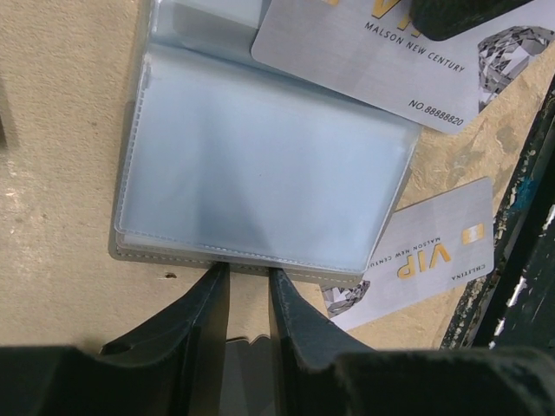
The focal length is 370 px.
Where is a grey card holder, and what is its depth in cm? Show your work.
Pixel: (263, 169)
Endpoints: (130, 122), (410, 156)
Apparent size = √((410 - 130)² + (156 - 122)²) = 282 px
True size ≈ 9.5 cm
Distance from the camera = focal length · true size / apparent size = 370 · 9.5 / 282 = 12.5 cm
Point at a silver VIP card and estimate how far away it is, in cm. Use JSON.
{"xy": [347, 43], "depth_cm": 11.1}
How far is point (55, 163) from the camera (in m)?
0.12
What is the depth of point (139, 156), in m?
0.11
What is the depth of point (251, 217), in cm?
12.8
